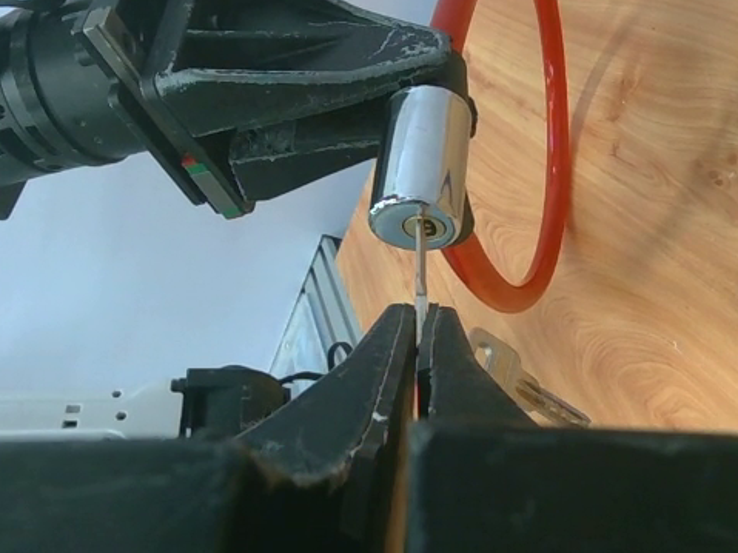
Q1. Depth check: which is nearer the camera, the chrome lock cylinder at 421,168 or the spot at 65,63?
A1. The chrome lock cylinder at 421,168.

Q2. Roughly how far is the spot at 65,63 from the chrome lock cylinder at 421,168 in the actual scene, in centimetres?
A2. Around 12.5 centimetres.

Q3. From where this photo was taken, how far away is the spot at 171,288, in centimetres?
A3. Around 76.9 centimetres.

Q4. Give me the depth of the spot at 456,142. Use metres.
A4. Around 0.175 metres.

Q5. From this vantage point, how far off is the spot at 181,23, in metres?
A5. Around 0.198 metres.

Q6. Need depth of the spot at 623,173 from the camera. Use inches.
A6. Around 13.0 inches.

